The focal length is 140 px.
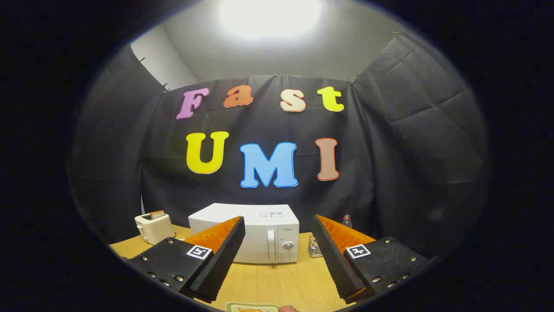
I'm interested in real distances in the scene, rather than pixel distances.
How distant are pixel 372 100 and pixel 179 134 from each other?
1407 millimetres

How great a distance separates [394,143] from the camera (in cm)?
62.7

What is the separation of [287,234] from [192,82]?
284.2 cm

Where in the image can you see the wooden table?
[277, 281]

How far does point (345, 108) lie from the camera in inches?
35.34

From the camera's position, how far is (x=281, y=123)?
2.889 feet

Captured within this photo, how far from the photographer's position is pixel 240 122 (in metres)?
0.88

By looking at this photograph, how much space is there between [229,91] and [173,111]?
0.51 metres

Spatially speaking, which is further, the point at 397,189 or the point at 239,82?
the point at 239,82

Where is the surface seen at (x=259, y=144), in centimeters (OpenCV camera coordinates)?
(-13.1, -12.0, 85.4)

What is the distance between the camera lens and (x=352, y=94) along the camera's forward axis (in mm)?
903

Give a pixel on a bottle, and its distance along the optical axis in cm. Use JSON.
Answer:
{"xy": [346, 221], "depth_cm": 47.1}

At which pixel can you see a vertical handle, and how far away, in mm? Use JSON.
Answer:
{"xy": [271, 245], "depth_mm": 396}

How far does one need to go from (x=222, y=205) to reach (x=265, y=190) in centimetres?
27.7

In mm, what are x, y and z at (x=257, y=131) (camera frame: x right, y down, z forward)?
(-148, -214, 867)

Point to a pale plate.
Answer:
(252, 307)

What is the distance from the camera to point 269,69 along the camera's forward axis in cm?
170.5

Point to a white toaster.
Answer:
[152, 227]

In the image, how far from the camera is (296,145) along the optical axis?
0.86 metres

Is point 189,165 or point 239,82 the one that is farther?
point 239,82

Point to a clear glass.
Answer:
(315, 248)

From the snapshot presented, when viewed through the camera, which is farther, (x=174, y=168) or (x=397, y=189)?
(x=174, y=168)

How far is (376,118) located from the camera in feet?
2.48
